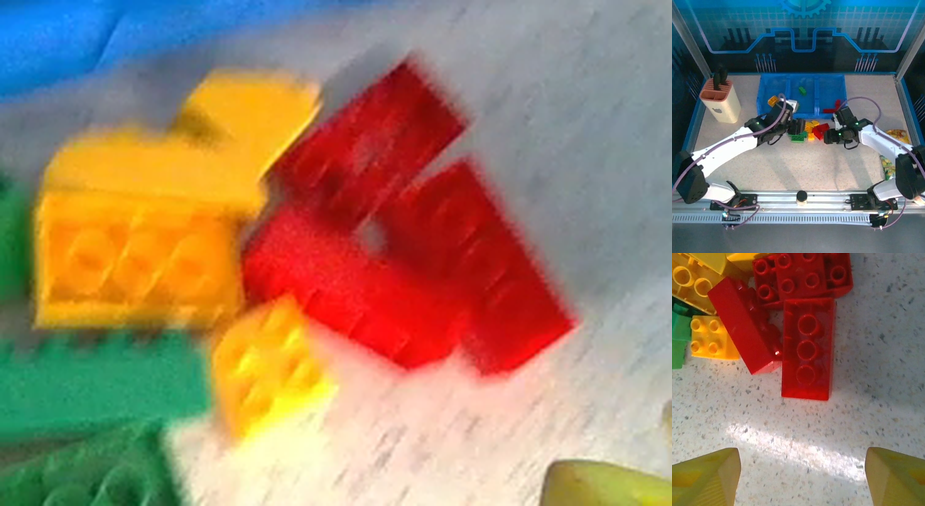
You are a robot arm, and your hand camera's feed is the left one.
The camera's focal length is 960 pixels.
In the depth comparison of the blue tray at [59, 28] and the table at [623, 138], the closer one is the blue tray.
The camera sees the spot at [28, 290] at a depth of 27.6 cm.
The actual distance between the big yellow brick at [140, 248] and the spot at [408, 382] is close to 9.7 cm.
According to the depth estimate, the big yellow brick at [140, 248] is 26.9 cm from the camera.
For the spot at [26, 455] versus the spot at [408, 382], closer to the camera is the spot at [26, 455].
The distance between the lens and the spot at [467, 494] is 30.8 cm.
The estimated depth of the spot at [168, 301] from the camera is 27.0 cm.
